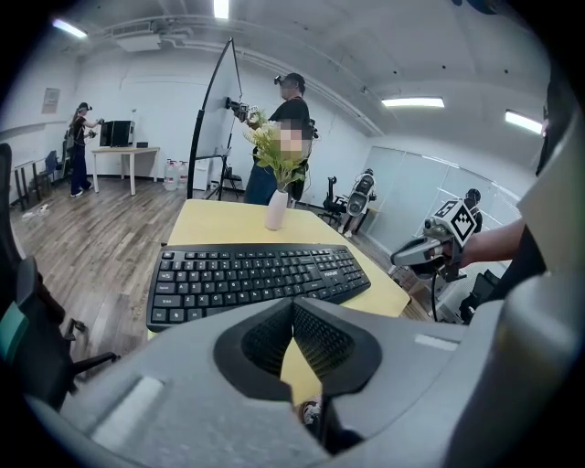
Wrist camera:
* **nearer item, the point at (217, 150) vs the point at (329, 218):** the point at (217, 150)
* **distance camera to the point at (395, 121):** 8 ft
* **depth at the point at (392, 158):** 9 ft
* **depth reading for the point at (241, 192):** 10 ft
